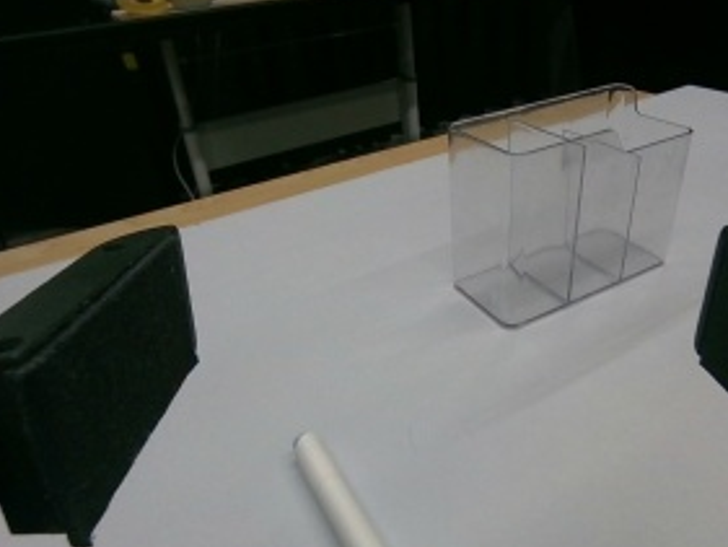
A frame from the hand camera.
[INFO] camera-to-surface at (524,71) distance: 2.765 m
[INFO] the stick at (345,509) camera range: 0.214 m
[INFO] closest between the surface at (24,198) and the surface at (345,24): The surface at (24,198)
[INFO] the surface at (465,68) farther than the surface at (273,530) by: 2.405 m
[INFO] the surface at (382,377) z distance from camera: 0.288 m
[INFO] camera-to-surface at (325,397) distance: 0.280 m
